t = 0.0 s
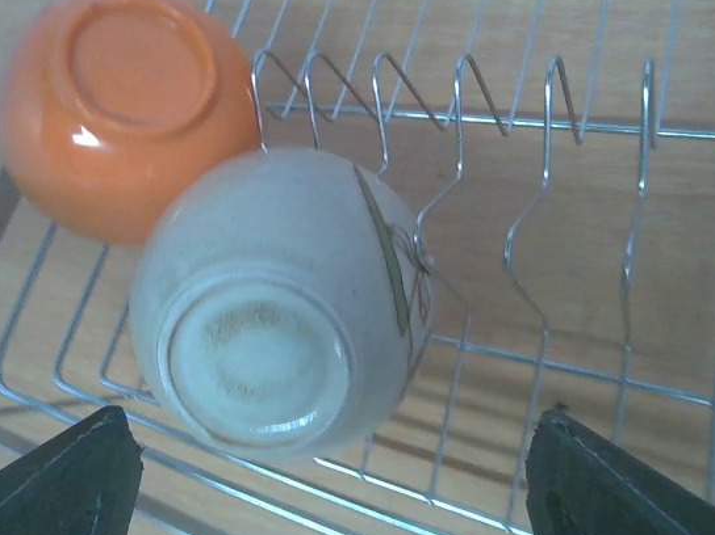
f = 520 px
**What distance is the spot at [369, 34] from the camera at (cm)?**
31.9 centimetres

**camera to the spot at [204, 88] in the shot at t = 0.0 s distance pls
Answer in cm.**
19.7 centimetres

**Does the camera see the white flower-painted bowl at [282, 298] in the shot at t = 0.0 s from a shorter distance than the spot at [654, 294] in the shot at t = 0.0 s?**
yes

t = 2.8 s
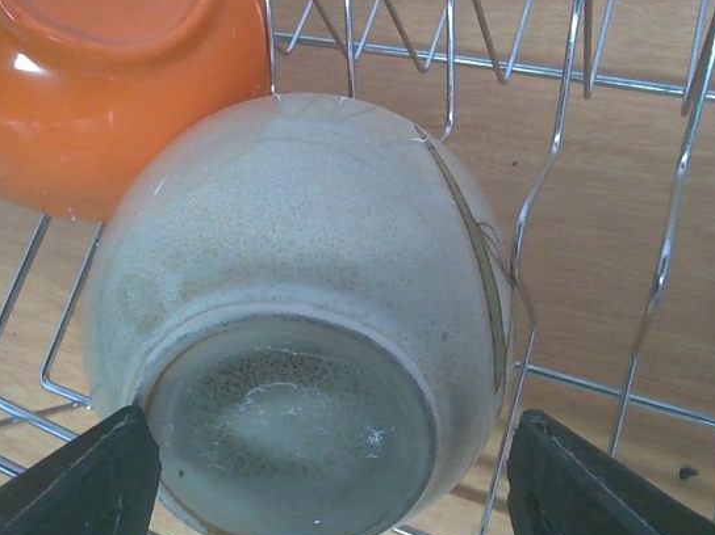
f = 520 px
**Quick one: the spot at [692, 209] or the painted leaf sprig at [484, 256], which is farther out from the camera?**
the spot at [692, 209]

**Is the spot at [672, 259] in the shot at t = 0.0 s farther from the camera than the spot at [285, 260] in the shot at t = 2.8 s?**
yes

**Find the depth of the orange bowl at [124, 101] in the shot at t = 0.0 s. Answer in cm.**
18.7 centimetres

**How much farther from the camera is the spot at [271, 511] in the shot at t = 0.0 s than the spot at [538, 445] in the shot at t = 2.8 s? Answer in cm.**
15.9 centimetres

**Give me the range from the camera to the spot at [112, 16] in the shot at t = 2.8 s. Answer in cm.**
11.8 centimetres

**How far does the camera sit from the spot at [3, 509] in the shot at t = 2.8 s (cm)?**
5.7 centimetres

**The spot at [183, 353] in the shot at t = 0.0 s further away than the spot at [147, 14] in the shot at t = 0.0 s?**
no

